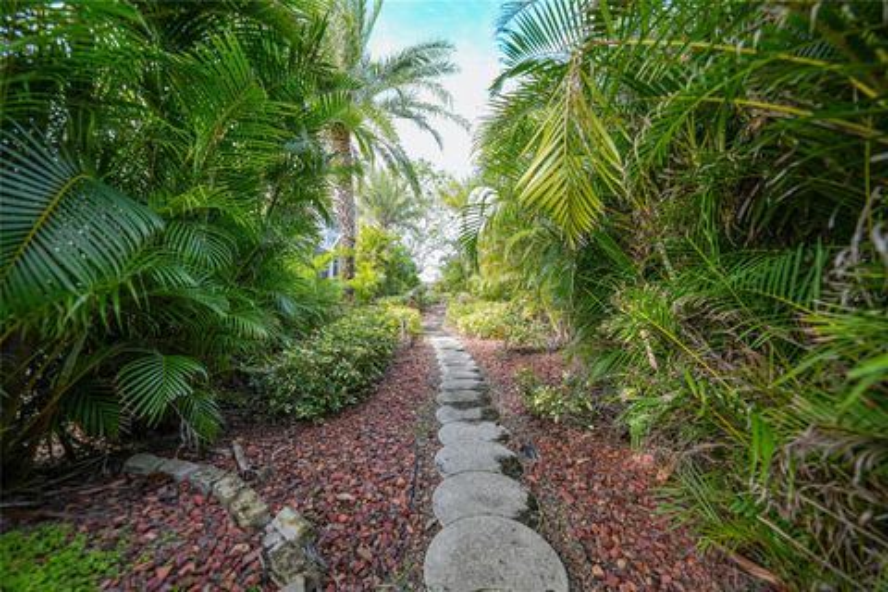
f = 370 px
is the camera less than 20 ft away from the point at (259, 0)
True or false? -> true
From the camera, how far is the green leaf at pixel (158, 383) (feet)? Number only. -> 7.3
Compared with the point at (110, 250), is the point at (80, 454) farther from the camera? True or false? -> true
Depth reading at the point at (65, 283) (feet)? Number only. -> 5.2
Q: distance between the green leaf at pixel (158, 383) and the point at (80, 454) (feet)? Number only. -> 2.8
